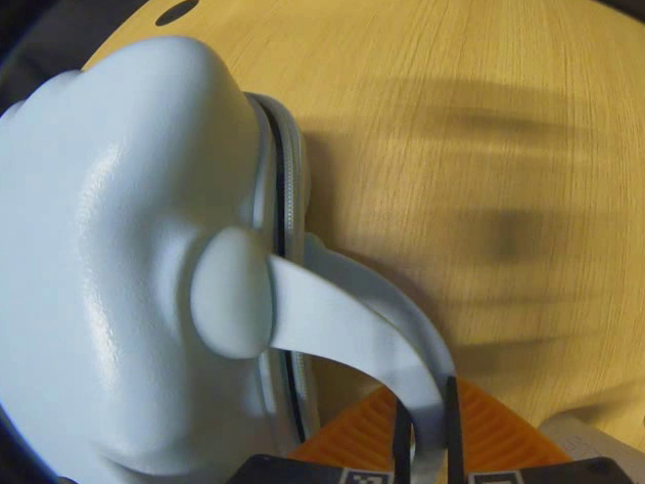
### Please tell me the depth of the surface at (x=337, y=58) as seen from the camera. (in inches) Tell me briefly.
Estimated at 8.2 inches.

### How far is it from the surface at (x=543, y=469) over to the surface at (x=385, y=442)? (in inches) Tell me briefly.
About 1.9 inches.

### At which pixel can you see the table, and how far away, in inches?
(x=557, y=135), 6.6 inches

